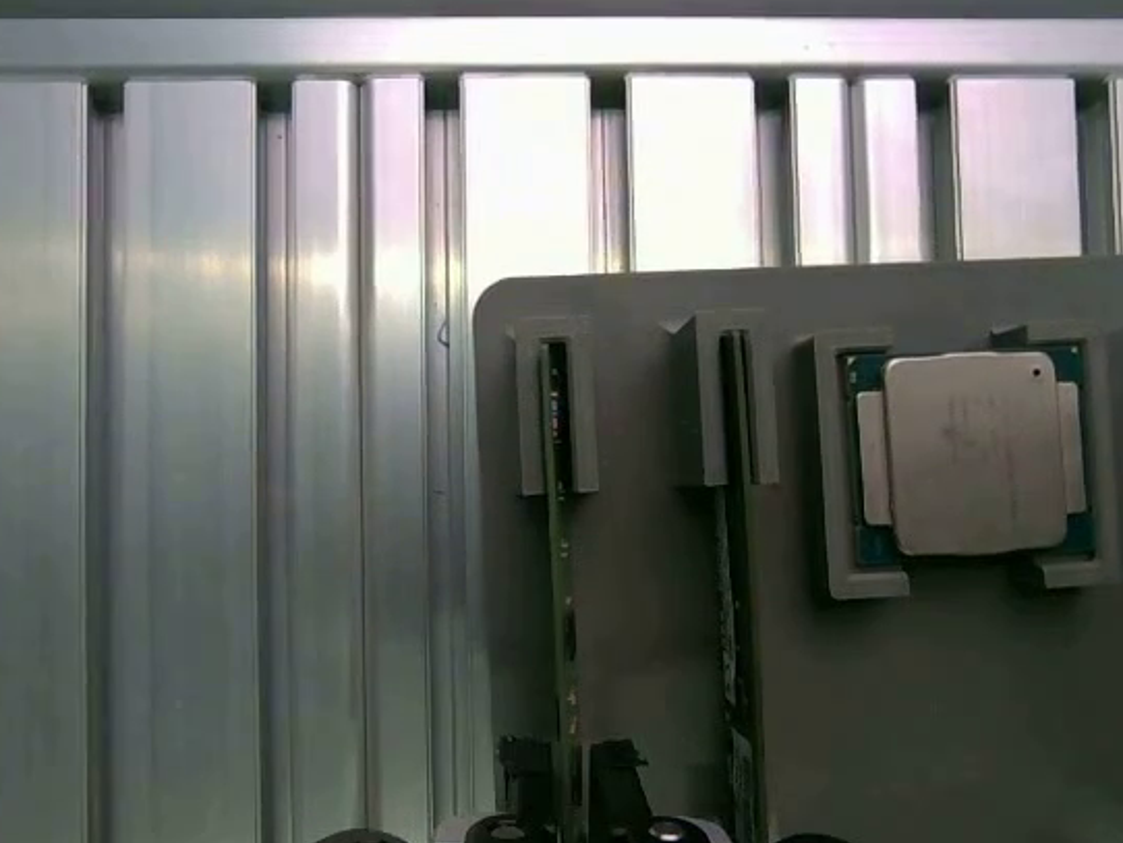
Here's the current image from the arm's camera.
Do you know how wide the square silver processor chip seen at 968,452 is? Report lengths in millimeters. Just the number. 38
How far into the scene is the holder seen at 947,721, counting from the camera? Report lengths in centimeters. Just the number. 18.3
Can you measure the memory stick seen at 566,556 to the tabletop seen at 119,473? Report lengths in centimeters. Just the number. 10.5
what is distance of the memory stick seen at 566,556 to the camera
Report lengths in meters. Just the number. 0.176
